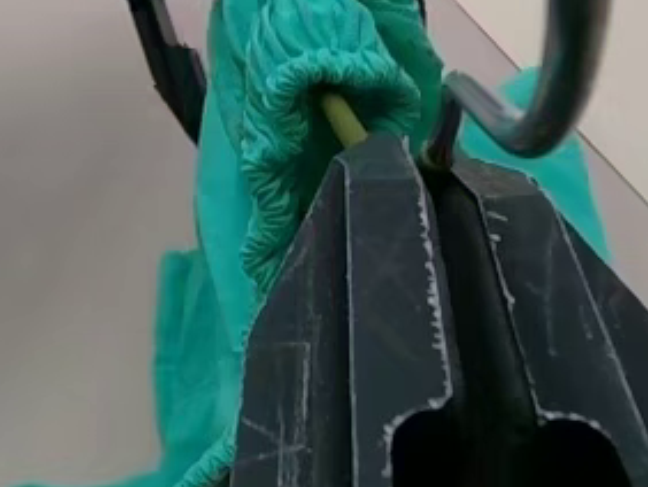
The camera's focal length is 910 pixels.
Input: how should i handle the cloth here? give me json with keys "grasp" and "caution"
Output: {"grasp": "pinch the gathered elastic edge gently and lift slowly", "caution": "it's soft and stretchy, so don't let it snag on the curved dark tube"}
Input: What depth does the camera see the point at column 70, row 288 at?
Output: 34.5 centimetres
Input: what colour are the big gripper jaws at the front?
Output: dark grey, almost black
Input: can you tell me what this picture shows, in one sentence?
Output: a close-up of scuffed dark gripper jaws next to teal fabric with a bunched elastic edge, with a curved dark tube and a pale surface around it.
Input: i need the depth for the waistband at column 311, row 17
Output: 12.3 centimetres
